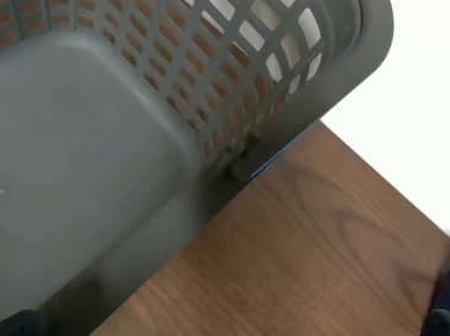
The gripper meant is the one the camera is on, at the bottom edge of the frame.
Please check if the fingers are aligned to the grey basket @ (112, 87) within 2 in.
no

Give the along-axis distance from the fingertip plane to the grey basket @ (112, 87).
about 0.351 m

